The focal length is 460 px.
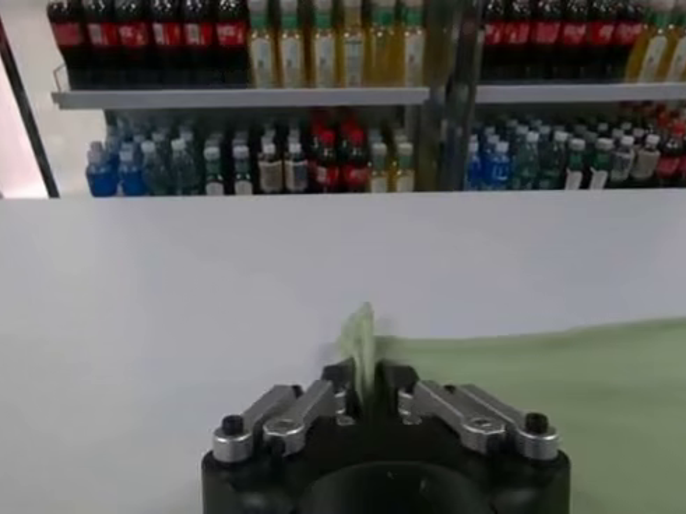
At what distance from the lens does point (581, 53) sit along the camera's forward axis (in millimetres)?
1154

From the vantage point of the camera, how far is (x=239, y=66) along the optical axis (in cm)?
109.4

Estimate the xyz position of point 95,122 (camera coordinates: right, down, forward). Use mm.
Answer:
(-747, -406, 1383)

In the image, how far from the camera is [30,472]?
182 millimetres

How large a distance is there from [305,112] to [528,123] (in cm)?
65.6

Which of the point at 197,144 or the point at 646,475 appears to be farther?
the point at 197,144

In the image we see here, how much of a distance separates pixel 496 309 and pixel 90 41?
1.109 m

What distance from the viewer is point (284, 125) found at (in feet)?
4.450

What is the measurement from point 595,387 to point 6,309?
1.088 feet

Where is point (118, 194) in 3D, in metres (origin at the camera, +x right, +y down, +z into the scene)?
(-0.583, -0.161, 1.186)

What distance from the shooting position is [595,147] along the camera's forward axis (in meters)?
1.253

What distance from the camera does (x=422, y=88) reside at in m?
1.124

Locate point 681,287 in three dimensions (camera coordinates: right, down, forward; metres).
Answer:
(0.229, 0.020, 0.306)

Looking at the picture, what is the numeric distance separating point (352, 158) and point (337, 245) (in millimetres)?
899

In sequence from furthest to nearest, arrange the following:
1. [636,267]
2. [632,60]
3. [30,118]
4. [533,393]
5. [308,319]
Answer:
[632,60] → [30,118] → [636,267] → [308,319] → [533,393]

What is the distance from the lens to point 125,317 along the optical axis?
264mm

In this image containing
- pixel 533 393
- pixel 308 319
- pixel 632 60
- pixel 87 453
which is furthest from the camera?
pixel 632 60

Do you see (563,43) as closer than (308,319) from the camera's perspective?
No

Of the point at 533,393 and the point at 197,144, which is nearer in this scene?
the point at 533,393

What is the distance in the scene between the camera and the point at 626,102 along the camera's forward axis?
1.429 meters

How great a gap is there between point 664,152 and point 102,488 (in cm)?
151.9

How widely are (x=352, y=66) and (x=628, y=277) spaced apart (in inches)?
36.97

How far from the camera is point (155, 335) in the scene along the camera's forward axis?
0.252 metres
